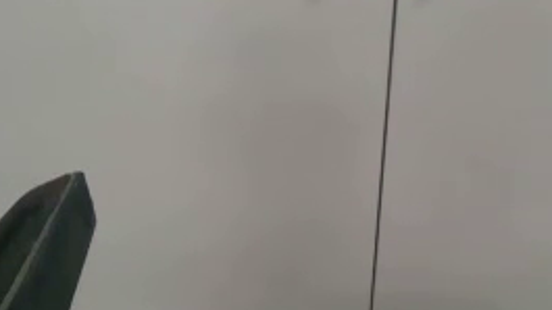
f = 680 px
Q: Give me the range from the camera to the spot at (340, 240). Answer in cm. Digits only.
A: 67.5
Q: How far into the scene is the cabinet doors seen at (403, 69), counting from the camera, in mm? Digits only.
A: 556
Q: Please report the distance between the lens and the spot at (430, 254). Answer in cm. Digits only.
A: 67.9
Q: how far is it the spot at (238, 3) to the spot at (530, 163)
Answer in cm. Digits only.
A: 29.4
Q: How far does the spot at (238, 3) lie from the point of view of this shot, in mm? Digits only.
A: 532
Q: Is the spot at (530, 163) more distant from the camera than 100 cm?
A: no
